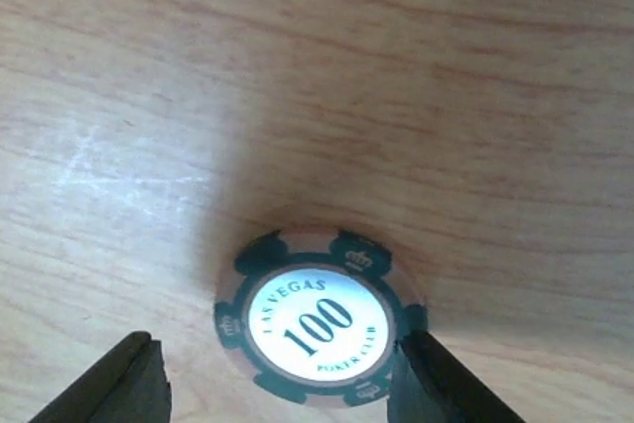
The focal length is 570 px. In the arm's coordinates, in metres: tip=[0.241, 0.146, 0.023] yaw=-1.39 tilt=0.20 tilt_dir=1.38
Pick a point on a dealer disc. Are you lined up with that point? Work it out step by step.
Dealer disc: at (317, 303)
Where the gripper would land: (286, 327)
Error right in the picture ≈ 0.005 m
Error up in the picture ≈ 0.005 m
Picture right, in the arm's axes = (cos(yaw), sin(yaw)) = (cos(-1.39), sin(-1.39)) = (0.180, -0.984)
Picture up, in the arm's axes = (-sin(yaw), cos(yaw)) = (0.984, 0.180)
Move = error right * picture right + error up * picture up = 0.005 * (0.180, -0.984) + 0.005 * (0.984, 0.180) = (0.006, -0.004) m
Goal = tip + move = (0.241, 0.146) + (0.006, -0.004) = (0.247, 0.142) m
Length of the move = sqrt(0.006^2 + (-0.004)^2) = 0.007 m
Lined up (within 0.02 m)? 0.007 < 0.02, so yes
